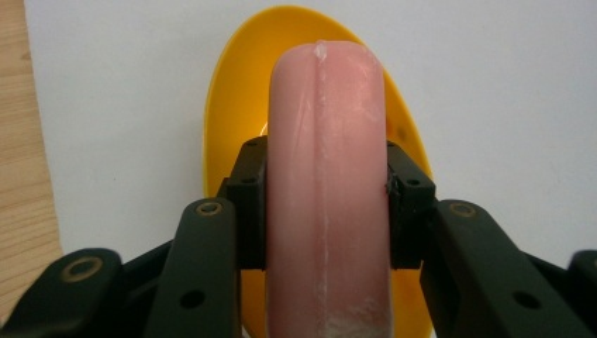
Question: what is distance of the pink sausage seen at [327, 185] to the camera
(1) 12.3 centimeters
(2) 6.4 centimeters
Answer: (2)

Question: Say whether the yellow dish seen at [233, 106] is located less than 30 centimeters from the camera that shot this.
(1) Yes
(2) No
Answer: (1)

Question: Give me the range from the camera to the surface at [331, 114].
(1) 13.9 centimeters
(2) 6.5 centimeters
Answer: (2)

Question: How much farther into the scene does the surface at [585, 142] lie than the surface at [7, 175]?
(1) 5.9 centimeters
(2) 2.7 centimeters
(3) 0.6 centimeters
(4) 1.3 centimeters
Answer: (2)

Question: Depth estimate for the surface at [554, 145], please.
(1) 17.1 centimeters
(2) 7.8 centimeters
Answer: (1)

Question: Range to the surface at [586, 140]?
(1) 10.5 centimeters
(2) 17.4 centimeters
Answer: (2)

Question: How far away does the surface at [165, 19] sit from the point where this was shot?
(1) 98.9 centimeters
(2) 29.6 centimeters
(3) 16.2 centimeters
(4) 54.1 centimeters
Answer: (3)

